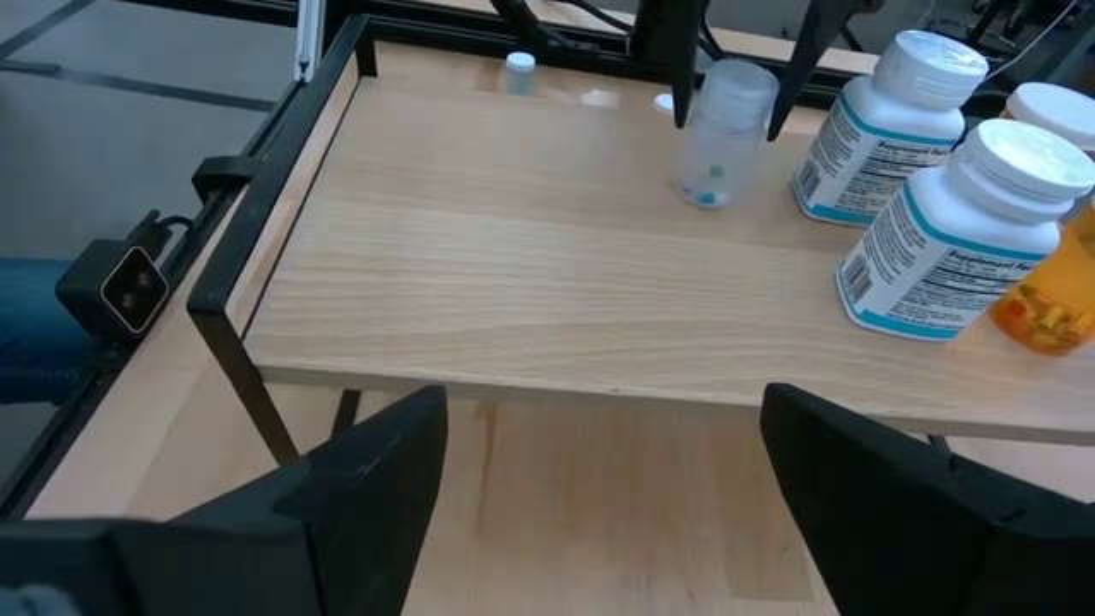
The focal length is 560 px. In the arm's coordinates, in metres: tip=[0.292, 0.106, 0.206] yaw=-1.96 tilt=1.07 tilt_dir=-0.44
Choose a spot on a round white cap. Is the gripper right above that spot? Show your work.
Round white cap: pixel (929, 69)
Spot straight below the gripper: (559, 530)
Offset right in the image ≈ 0.141 m
Offset up in the image ≈ 0.159 m
Image right, in the arm's axes = (cos(yaw), sin(yaw)) = (cos(-1.96), sin(-1.96)) = (-0.379, -0.925)
Image up, in the arm's axes = (-sin(yaw), cos(yaw)) = (0.925, -0.379)
Move = offset right × image right + offset up × image up = 0.141 × (-0.379, -0.925) + 0.159 × (0.925, -0.379) = (0.094, -0.191) m
Goal = tip + move = (0.292, 0.106) + (0.094, -0.191) = (0.386, -0.085) m
Length of the move = √(0.094² + (-0.191)²) = 0.213 m
Lined up (within 0.02 m)? 0.213 ≥ 0.02, so no
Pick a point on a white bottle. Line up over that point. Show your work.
White bottle: pixel (892, 130)
Spot straight below the gripper: (559, 530)
Offset right in the image ≈ 0.140 m
Offset up in the image ≈ 0.156 m
Image right, in the arm's axes = (cos(yaw), sin(yaw)) = (cos(-1.96), sin(-1.96)) = (-0.379, -0.925)
Image up, in the arm's axes = (-sin(yaw), cos(yaw)) = (0.925, -0.379)
Move = offset right × image right + offset up × image up = 0.140 × (-0.379, -0.925) + 0.156 × (0.925, -0.379) = (0.091, -0.189) m
Goal = tip + move = (0.292, 0.106) + (0.091, -0.189) = (0.383, -0.083) m
Length of the move = √(0.091² + (-0.189)²) = 0.210 m
Lined up already (within 0.02 m)? 0.210 ≥ 0.02, so no
